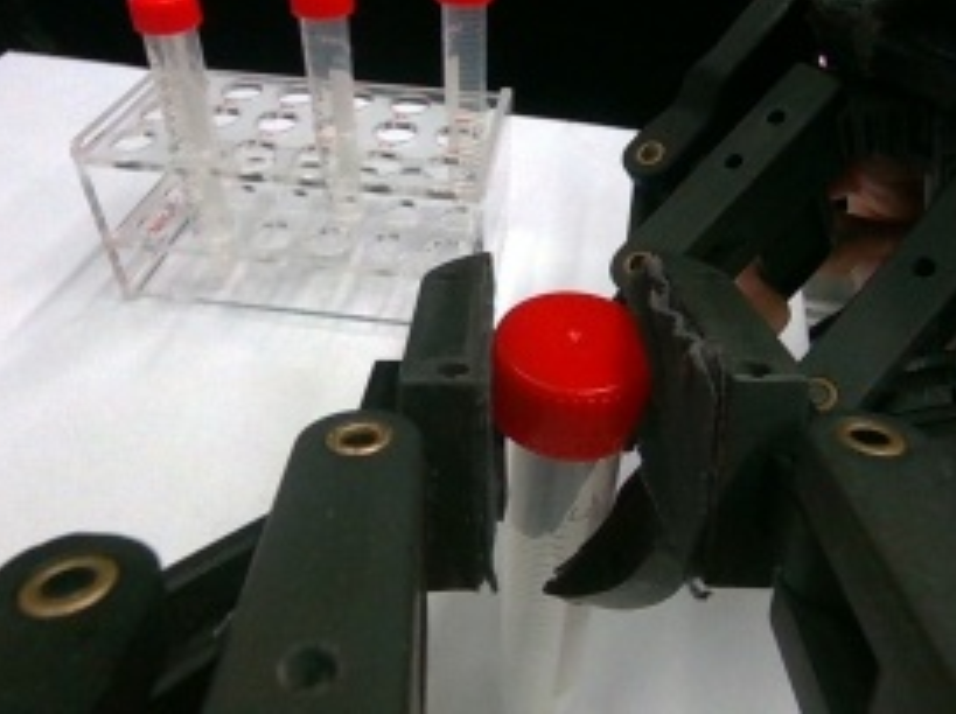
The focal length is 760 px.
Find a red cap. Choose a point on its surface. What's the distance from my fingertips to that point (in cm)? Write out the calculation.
Where the fingertips would meet: pixel (567, 339), depth: about 11.2 cm
Red cap: pixel (572, 383), depth: about 8.0 cm
Forward = object depth - fingertip depth = 8.0 - 11.2 = -3.2 cm
Right of the fingertips: about -0.2 cm
Down from the fingertips: about 0.3 cm
Straight-line distance = sqrt(forward^2 + right^2 + down^2) = sqrt((-3.2)^2 + (-0.2)^2 + 0.3^2) = 3.2 cm
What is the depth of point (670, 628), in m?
0.218
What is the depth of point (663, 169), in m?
0.135
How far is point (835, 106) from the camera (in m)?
0.129
